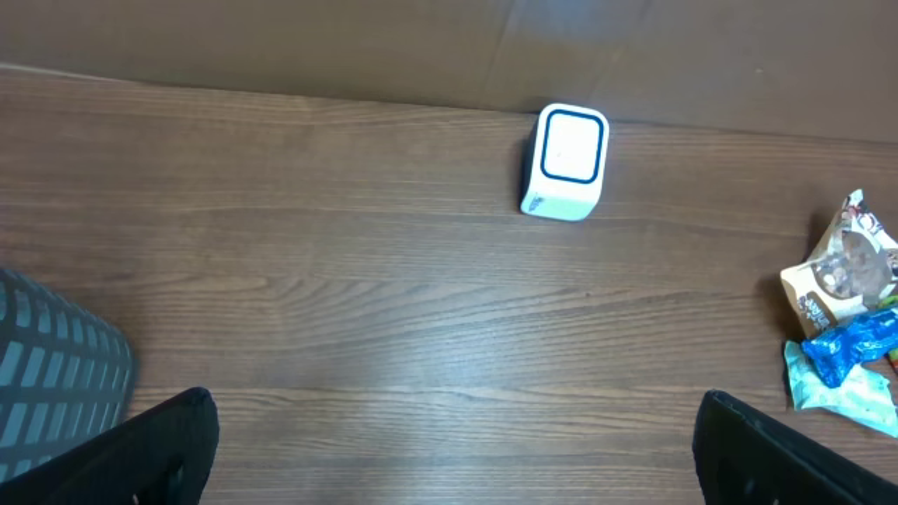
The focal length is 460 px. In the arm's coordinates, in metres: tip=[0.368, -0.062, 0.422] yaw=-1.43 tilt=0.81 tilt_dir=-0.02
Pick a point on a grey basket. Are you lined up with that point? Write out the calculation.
Grey basket: pixel (66, 355)
Spot straight below the gripper: (383, 415)
Offset right in the image ≈ -0.239 m
Offset up in the image ≈ 0.039 m
Image right, in the arm's axes = (cos(yaw), sin(yaw)) = (cos(-1.43), sin(-1.43)) = (0.140, -0.990)
Image up, in the arm's axes = (-sin(yaw), cos(yaw)) = (0.990, 0.140)
Move = offset right · image right + offset up · image up = -0.239 · (0.140, -0.990) + 0.039 · (0.990, 0.140) = (0.005, 0.242) m
New position = tip + move = (0.368, -0.062) + (0.005, 0.242) = (0.373, 0.180) m
Distance to move = √(0.005² + 0.242²) = 0.242 m
Lined up (within 0.02 m)? 0.242 ≥ 0.02, so no
